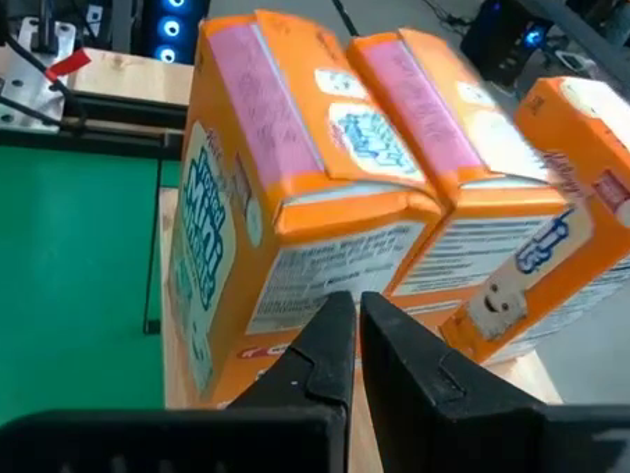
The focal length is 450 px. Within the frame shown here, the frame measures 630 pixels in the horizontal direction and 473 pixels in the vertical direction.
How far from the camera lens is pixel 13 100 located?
41.2cm

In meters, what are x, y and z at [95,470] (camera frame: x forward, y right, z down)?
(0.035, -0.017, 0.018)

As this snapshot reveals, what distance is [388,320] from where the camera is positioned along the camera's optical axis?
0.088 metres

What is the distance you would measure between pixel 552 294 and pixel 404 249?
0.103m

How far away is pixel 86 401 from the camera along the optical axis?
0.296 m

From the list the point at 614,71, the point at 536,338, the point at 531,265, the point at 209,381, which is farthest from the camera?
the point at 614,71

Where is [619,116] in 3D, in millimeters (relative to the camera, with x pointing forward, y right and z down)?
(166, 114, -45)

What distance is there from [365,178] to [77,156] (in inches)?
16.12

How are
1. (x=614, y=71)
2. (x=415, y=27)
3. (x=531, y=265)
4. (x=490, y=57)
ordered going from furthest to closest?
(x=415, y=27), (x=490, y=57), (x=614, y=71), (x=531, y=265)

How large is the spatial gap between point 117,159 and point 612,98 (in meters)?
0.404

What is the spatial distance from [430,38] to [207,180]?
0.086 m

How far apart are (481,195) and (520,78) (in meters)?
3.403

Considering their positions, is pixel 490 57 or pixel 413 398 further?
pixel 490 57

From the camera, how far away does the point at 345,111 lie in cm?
10.3

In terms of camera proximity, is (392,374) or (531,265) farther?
(531,265)

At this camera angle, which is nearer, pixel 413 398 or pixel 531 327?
pixel 413 398

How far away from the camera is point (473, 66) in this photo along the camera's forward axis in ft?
9.873

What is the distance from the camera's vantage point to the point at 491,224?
114mm

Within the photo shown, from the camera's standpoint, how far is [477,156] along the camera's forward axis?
0.112m

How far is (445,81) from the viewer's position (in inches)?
5.11

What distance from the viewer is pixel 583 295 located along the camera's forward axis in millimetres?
175

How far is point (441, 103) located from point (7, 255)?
347 mm

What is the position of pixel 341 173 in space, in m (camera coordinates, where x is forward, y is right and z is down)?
(0.090, 0.005, -0.012)
